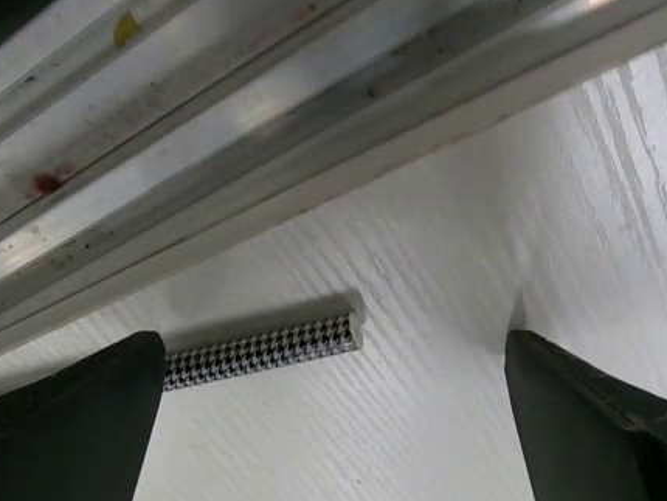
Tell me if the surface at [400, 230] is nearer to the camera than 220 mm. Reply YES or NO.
YES.
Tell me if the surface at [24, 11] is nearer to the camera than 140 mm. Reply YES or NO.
NO.
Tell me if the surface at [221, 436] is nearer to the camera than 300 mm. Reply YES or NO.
YES.
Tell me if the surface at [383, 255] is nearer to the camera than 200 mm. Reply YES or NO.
YES.
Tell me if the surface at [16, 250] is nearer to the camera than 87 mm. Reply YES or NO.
NO.
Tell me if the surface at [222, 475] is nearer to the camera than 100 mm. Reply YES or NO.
NO.
